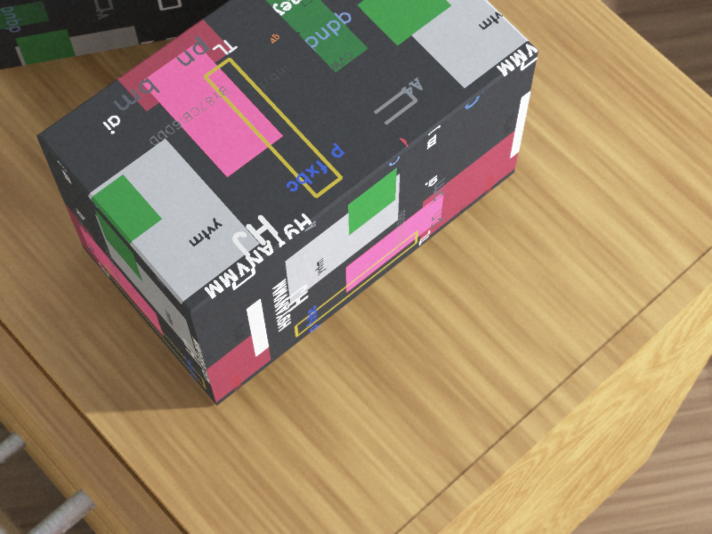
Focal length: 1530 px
Q: I'd like to know the distance between the spot at pixel (77, 530) and the box at (287, 164).
A: 15.4 inches
Q: How far off is the spot at pixel (145, 319) from whoever took this picture?
A: 18.0 inches
Q: What is the distance between the camera and the box at (287, 164)?
A: 15.6 inches
